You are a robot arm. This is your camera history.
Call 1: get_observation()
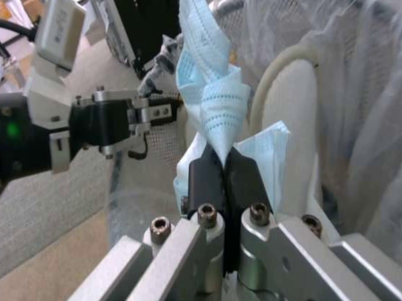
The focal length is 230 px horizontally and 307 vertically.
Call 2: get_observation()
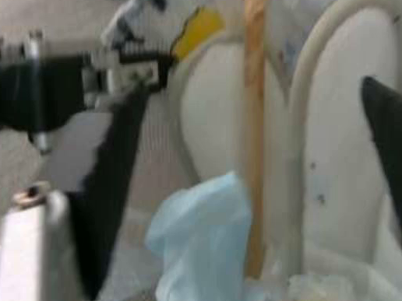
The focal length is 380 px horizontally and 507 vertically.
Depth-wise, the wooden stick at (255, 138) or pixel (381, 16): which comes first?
Pixel (381, 16).
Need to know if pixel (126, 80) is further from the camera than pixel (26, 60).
Yep.
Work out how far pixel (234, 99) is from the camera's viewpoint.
25.2 centimeters.
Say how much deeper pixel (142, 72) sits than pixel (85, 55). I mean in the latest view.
4.2 centimeters.
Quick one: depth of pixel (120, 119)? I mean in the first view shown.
19.4 centimeters.
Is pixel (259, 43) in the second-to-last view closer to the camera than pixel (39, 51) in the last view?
Nope.
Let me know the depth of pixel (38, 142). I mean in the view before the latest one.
16.6 centimeters.
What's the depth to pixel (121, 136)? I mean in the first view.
19.6 centimeters.
